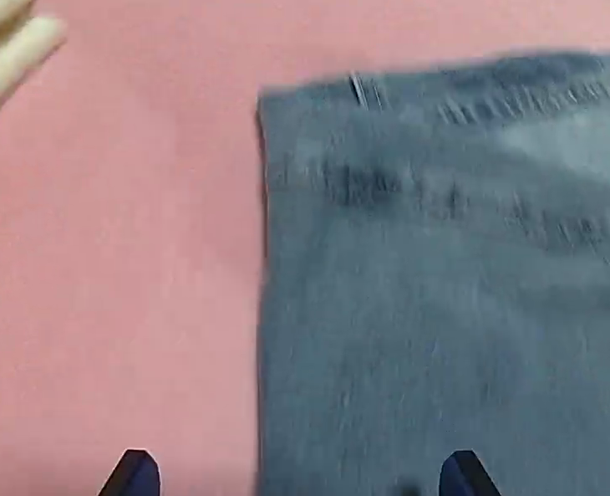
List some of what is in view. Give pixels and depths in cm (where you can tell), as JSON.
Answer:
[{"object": "blue denim garment", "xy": [571, 298]}, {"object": "pink sheet", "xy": [146, 96], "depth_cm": 20.2}]

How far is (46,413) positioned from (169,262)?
2.75 inches

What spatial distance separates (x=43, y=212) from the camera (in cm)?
19.1

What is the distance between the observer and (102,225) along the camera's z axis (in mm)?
187

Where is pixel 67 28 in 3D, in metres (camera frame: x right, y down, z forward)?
(-0.109, -0.108, 0.209)

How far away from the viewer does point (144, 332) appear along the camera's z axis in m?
0.170

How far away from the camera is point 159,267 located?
180mm

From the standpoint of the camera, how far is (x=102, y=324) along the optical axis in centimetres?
17.2

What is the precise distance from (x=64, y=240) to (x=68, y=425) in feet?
0.236

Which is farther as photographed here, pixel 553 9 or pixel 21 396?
pixel 553 9

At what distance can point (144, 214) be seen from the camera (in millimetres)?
188

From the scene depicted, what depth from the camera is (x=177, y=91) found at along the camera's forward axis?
0.202 m

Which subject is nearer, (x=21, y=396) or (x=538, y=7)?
(x=21, y=396)

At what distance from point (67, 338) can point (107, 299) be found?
2.0 cm

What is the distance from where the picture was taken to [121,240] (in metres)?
0.185

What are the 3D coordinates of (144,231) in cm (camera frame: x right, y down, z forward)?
(-6.0, -0.7, 18.6)

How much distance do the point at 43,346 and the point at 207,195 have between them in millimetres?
83
